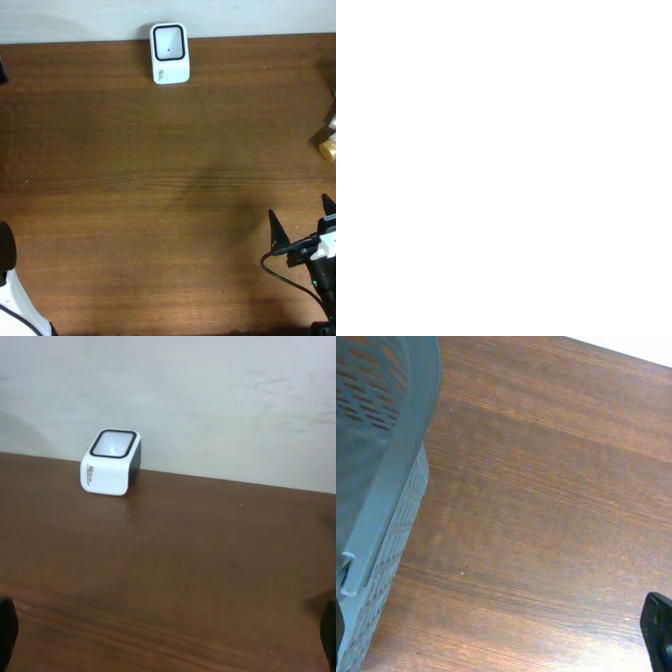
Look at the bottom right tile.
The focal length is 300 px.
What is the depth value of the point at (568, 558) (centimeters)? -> 44.3
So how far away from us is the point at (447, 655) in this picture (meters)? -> 0.418
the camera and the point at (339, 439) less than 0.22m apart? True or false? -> false
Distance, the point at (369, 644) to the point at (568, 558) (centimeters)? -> 30.5
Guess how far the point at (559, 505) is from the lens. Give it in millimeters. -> 450
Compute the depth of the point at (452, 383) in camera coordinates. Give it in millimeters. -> 454
